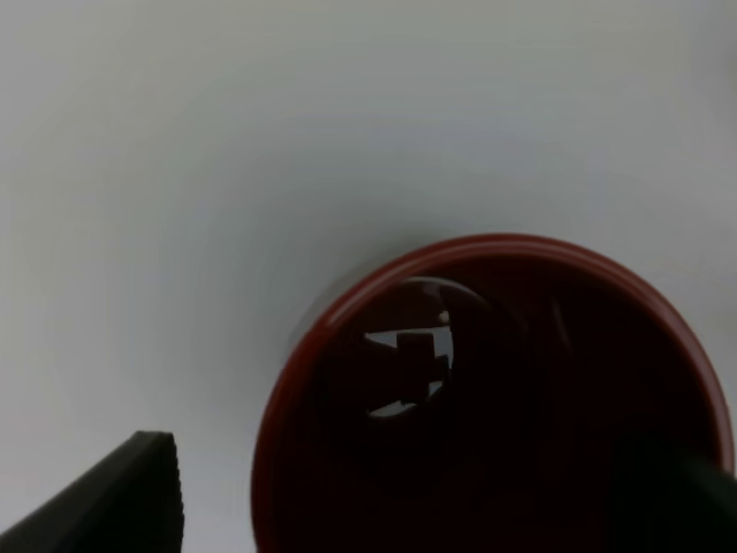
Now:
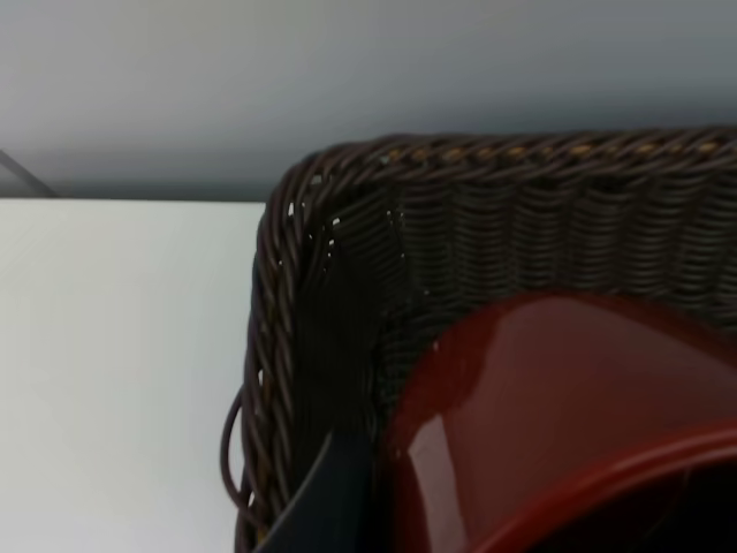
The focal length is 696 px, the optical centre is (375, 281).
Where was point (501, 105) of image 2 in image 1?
out of view
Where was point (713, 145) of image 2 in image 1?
out of view
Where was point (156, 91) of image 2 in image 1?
out of view
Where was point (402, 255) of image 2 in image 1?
out of view
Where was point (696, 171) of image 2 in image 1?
out of view
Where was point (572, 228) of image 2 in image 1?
out of view
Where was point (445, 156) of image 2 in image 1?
out of view
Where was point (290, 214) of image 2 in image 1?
out of view
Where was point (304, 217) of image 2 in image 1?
out of view
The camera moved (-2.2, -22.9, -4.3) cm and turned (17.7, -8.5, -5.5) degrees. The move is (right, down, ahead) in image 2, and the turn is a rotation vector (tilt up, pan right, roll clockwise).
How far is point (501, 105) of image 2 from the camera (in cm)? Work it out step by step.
Same point in image 1: out of view, so can't triangulate
Depth ≈ 29.7 cm
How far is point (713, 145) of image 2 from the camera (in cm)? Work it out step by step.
Same point in image 1: out of view, so can't triangulate
Depth ≈ 22.0 cm
